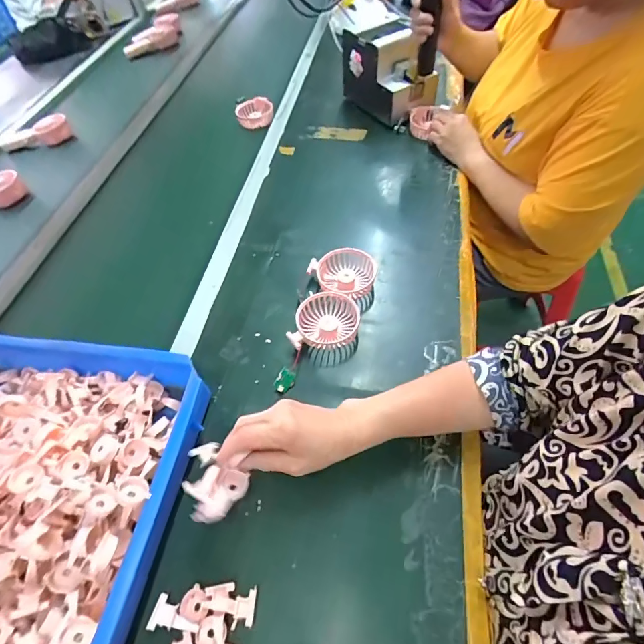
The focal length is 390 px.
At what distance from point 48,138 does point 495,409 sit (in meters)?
1.219

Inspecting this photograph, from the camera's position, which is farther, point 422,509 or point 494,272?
point 494,272

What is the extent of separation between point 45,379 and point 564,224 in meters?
0.773

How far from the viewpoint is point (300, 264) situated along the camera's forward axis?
2.208 feet

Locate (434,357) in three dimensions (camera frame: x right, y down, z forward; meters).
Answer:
(0.155, 0.048, 0.540)

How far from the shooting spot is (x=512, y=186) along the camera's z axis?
27.70 inches

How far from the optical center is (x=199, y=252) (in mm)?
2227

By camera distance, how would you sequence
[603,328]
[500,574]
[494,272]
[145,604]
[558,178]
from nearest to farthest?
[603,328] < [500,574] < [145,604] < [558,178] < [494,272]

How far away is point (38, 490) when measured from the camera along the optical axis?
1.231 ft

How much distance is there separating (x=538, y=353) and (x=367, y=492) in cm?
23.8

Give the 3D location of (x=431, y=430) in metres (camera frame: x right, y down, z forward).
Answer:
(0.122, 0.121, 0.439)

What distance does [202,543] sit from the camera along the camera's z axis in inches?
16.95

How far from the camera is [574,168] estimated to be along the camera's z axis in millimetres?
572

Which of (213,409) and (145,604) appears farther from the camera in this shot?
(213,409)

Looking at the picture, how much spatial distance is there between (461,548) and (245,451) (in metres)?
0.249

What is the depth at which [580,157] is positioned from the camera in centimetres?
56.6

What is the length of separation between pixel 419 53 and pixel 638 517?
86.0 centimetres

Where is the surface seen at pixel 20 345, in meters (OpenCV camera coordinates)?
(-0.406, 0.031, 0.528)

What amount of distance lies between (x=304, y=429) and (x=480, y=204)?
602mm

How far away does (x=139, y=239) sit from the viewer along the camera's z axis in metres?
2.055

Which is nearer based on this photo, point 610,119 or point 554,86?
point 610,119

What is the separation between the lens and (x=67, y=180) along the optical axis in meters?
1.123

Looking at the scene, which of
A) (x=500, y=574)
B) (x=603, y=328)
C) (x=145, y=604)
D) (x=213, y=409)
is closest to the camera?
(x=603, y=328)
